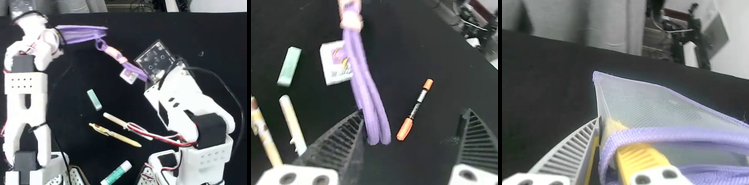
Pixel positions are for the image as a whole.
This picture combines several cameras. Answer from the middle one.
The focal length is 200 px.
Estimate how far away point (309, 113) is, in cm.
30.4
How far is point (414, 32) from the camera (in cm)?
42.3
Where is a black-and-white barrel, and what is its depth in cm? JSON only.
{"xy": [415, 110], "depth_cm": 36.2}
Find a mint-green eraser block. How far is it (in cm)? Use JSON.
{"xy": [289, 65], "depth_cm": 30.6}
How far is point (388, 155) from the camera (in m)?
0.328
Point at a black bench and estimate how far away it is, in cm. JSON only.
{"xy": [437, 38], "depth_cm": 44.1}
